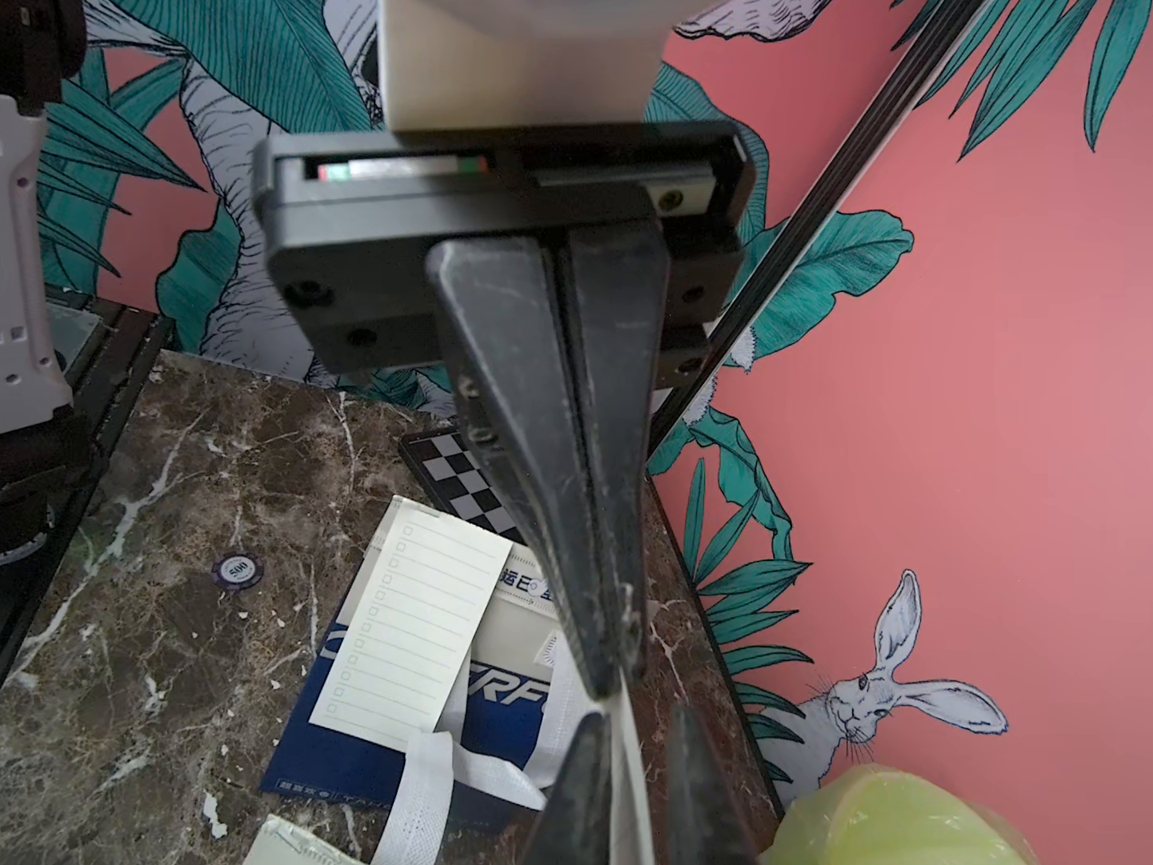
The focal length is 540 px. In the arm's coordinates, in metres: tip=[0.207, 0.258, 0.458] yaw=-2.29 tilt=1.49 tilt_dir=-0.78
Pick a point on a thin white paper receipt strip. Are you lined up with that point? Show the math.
Thin white paper receipt strip: pixel (433, 563)
Where the gripper would land if lowered vertically: (633, 735)
Error right in the image ≈ -0.020 m
Error up in the image ≈ 0.183 m
Image right, in the arm's axes = (cos(yaw), sin(yaw)) = (cos(-2.29), sin(-2.29)) = (-0.659, -0.752)
Image up, in the arm's axes = (-sin(yaw), cos(yaw)) = (0.752, -0.659)
Move = error right × image right + error up × image up = -0.020 × (-0.659, -0.752) + 0.183 × (0.752, -0.659) = (0.151, -0.106) m
Target = tip + move = (0.207, 0.258) + (0.151, -0.106) = (0.358, 0.152) m
Distance to move = √(0.151² + (-0.106)²) = 0.184 m
Lined up (within 0.02 m)? 0.184 ≥ 0.02, so no
